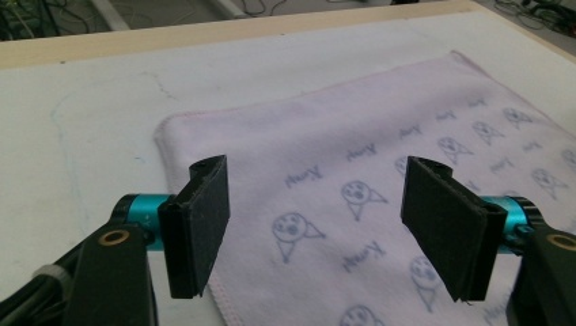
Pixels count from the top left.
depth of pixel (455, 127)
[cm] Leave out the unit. 26.5
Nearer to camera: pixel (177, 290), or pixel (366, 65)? pixel (177, 290)
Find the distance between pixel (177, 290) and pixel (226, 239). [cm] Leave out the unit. 8.7
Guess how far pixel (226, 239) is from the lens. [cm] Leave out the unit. 15.9
